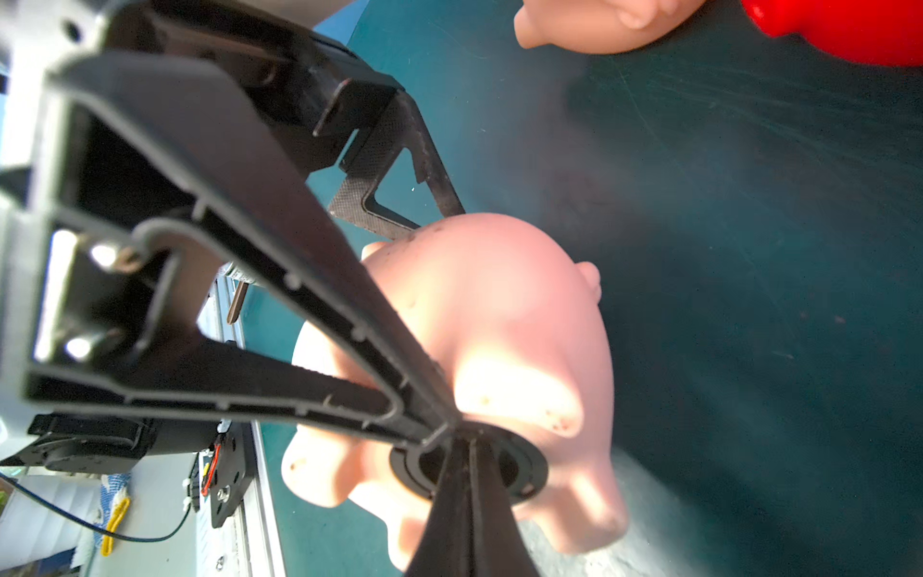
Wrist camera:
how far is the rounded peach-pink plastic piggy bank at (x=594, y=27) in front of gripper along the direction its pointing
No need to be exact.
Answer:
Something like 14 cm.
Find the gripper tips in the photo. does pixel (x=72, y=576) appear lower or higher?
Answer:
In the photo, pixel (x=72, y=576) appears lower than the gripper tips.
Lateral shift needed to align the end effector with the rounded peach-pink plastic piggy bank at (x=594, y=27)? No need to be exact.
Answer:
Close to 7 cm to the right.
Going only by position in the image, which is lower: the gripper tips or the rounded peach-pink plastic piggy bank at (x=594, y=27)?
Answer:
The gripper tips are lower in the image.
